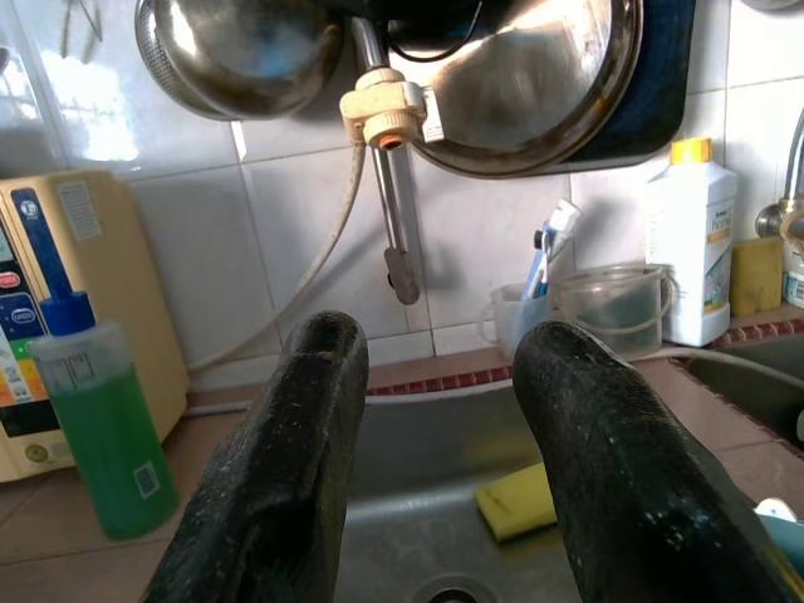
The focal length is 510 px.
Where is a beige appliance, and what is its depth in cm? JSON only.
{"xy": [70, 229], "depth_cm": 41.9}
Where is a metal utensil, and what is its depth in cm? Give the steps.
Pixel: (258, 59)
Edge pixels: (168, 59), (338, 59)
Size in pixels = 338 − 168 = 170 px
Physical size ≈ 15.1 cm
Distance from the camera = focal length × physical size / size in pixels = 510 × 15.1 / 170 = 45.3 cm
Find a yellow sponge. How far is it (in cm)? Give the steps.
Pixel: (515, 503)
Edge pixels: (507, 476), (526, 530)
Size in pixels = √((526 − 507)² + (530 − 476)²) = 57 px
Physical size ≈ 6.7 cm
Distance from the camera = focal length × physical size / size in pixels = 510 × 6.7 / 57 = 59.9 cm
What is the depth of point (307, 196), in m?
0.59
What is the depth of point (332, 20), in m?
0.46
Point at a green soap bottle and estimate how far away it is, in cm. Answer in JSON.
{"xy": [84, 363], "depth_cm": 36.6}
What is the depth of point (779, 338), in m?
0.59
